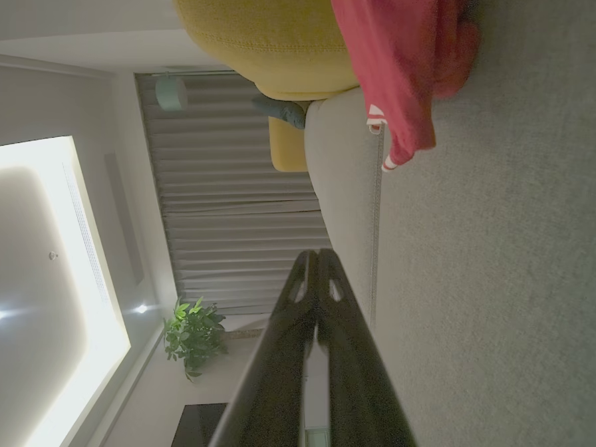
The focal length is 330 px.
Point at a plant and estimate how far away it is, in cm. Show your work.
Pixel: (194, 342)
Edges: (168, 356), (218, 314)
Span in the image = sqrt((218 - 168)**2 + (356 - 314)**2) = 65 px
Real span ~ 69.8 cm
Depth = focal length * real span / span in the image = 330 * 69.8 / 65 = 354.4 cm
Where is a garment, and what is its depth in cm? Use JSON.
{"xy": [398, 5], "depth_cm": 16.0}
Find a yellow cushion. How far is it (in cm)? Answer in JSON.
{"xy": [285, 136], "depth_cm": 281.1}
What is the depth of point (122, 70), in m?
3.170
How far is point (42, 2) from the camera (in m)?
1.555
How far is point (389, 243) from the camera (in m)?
0.367
